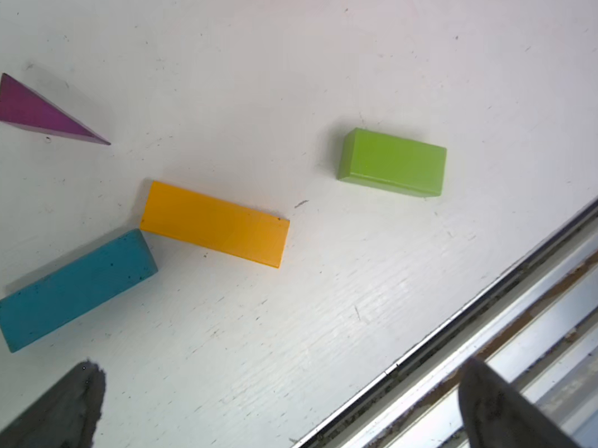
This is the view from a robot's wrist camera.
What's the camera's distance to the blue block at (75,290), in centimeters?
22.4
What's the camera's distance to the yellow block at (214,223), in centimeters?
23.4
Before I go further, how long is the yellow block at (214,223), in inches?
3.5
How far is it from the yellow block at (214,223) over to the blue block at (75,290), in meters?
0.089
